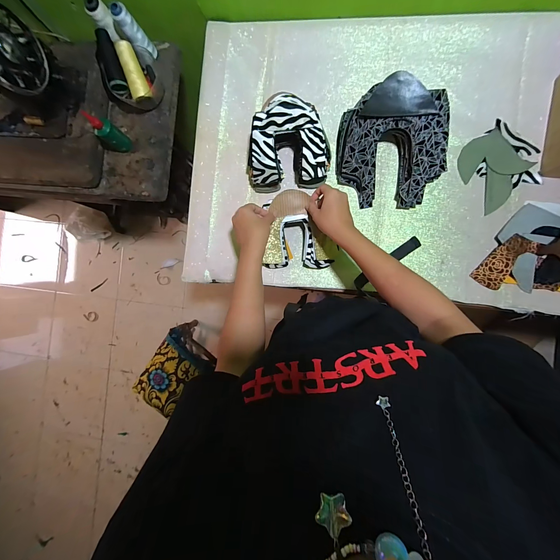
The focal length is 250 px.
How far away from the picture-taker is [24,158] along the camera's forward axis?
2.114 ft

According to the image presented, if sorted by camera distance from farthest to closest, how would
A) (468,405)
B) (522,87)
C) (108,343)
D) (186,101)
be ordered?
(108,343), (186,101), (522,87), (468,405)

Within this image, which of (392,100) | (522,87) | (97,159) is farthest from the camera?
(97,159)

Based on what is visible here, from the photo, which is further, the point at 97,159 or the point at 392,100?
the point at 97,159

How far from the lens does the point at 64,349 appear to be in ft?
4.933

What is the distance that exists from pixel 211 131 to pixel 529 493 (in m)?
0.714

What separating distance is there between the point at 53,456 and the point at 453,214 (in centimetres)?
217.6

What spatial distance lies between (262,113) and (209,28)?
305 millimetres

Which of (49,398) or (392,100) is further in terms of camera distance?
(49,398)

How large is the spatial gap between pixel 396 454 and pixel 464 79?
718 mm

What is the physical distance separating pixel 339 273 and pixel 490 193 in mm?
346

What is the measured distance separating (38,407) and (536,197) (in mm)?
2300

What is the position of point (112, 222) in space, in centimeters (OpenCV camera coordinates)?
(-91.9, -31.5, 139.1)

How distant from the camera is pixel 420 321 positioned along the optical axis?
34.7 centimetres

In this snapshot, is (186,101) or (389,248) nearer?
(389,248)

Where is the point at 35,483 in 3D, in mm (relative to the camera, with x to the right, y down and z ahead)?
(-1392, 1156, 1437)

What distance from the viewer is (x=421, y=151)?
0.489 meters

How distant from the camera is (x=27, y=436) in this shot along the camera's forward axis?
1445 mm

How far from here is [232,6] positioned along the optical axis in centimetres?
56.9

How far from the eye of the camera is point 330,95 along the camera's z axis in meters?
0.565

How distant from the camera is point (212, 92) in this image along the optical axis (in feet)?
1.926

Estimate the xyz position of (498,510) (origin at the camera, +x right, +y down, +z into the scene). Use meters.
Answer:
(0.116, 0.122, 0.135)

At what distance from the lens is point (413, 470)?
15.1 cm
